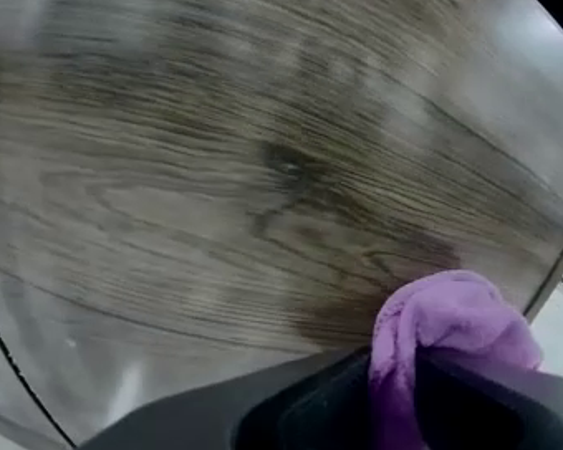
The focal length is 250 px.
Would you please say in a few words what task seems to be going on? Wiping a surface
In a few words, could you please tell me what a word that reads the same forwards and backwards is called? A palindrome
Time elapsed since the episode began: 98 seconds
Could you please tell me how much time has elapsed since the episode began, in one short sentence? 98 seconds have elapsed since the episode began.
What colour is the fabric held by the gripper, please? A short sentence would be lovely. The fabric is purple.
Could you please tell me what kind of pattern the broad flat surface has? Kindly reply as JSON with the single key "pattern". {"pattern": "wood grain"}
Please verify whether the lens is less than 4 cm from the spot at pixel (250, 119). No
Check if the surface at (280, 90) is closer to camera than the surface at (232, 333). Yes
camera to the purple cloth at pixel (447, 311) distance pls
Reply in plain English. Roughly 8 cm.
